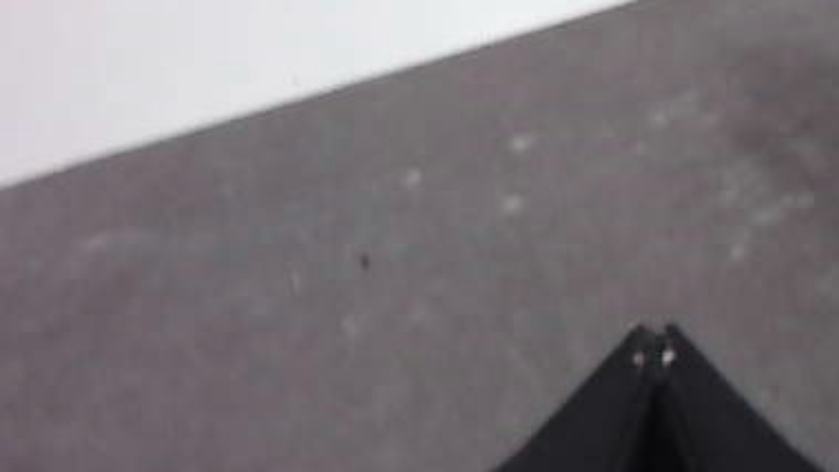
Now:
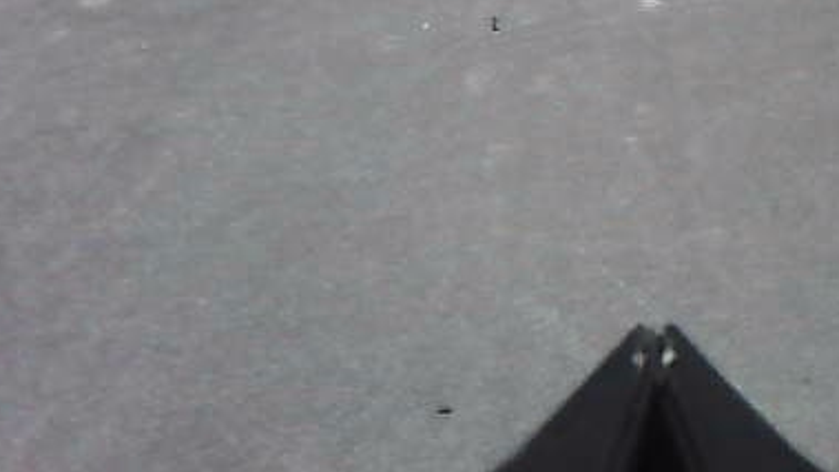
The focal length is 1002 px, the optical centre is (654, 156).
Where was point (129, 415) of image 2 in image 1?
out of view
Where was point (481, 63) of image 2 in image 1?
[358, 306]
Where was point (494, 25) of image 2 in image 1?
[365, 262]
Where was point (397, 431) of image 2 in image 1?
out of view
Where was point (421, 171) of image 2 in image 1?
[314, 437]
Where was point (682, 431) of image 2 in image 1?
on the gripper
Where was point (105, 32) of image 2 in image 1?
out of view
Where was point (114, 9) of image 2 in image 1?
out of view
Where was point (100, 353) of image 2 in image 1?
out of view
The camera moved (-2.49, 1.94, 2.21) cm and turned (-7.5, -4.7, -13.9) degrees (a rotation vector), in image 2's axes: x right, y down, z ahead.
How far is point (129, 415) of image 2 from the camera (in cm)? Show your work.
Match in image 1: out of view, so can't triangulate
Depth by eye ≈ 27.9 cm
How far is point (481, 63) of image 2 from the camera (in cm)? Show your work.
Match in image 1: (358, 306)
Lens distortion: small
Without the rotation = (358, 306) rotated by (7.5, 4.7, 13.9) degrees = (436, 110)
Parallax in y = 110 − 63 = 47 px
Pixels from centre = 110 − 156 = -46 px
Depth = (focal length × move down − pixels from centre × move ahead) / parallax = (1002 × 1.94 − (-46) × 2.21) / 47 = (1943.88 − (-101.66)) / 47 = 2045.54 / 47 = 43.5 cm
